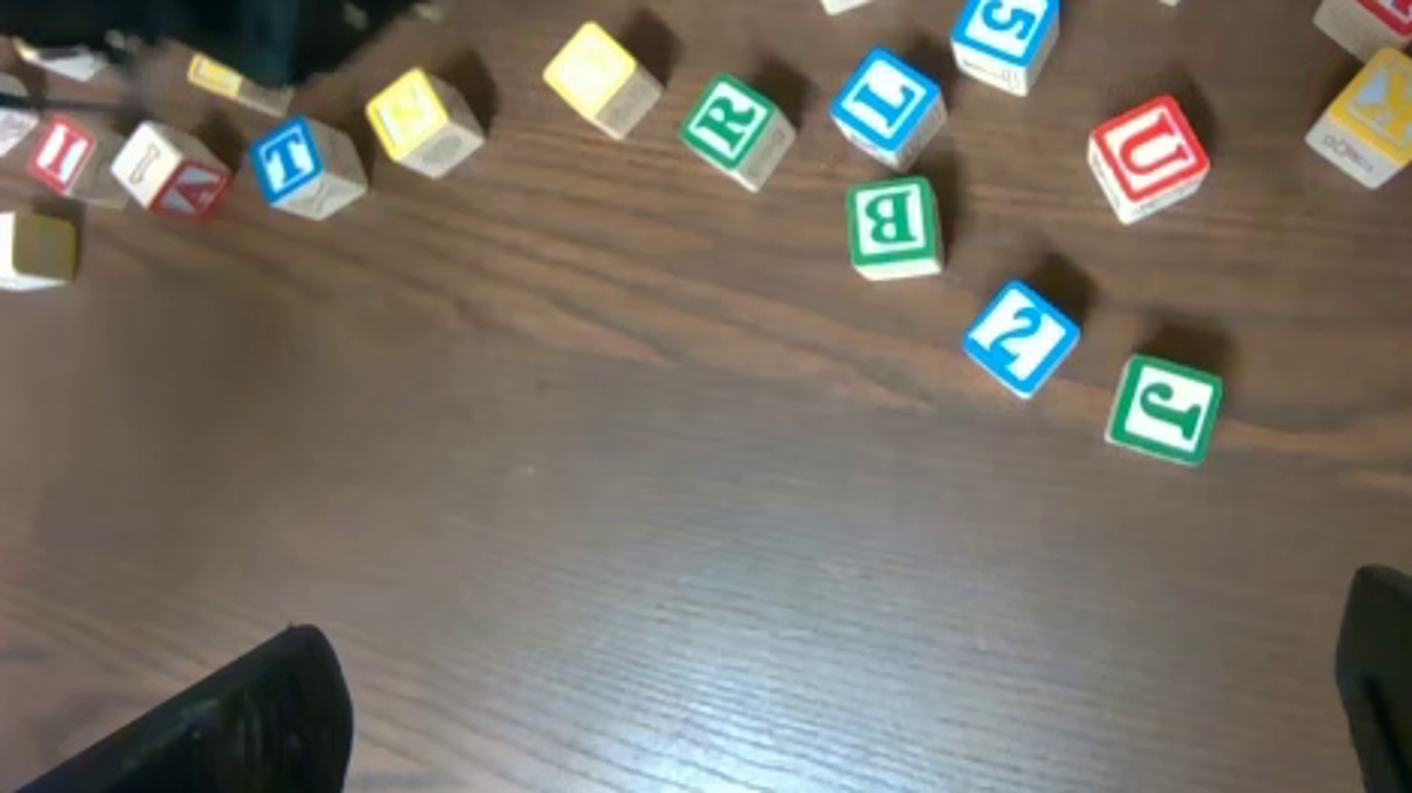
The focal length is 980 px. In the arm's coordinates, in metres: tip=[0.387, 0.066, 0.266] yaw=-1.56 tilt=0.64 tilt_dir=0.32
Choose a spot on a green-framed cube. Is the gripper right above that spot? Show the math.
Green-framed cube: at (1163, 420)
Going straight down, the gripper lands at: (978, 548)
Offset right in the image ≈ 0.062 m
Offset up in the image ≈ 0.043 m
Image right, in the arm's axes = (cos(yaw), sin(yaw)) = (cos(-1.56), sin(-1.56)) = (0.011, -1.000)
Image up, in the arm's axes = (-sin(yaw), cos(yaw)) = (1.000, 0.011)
Move = offset right × image right + offset up × image up = 0.062 × (0.011, -1.000) + 0.043 × (1.000, 0.011) = (0.044, -0.062) m
Target = tip + move = (0.387, 0.066) + (0.044, -0.062) = (0.431, 0.004) m
Length of the move = √(0.044² + (-0.062)²) = 0.076 m
Lined up (within 0.02 m)? 0.076 ≥ 0.02, so no
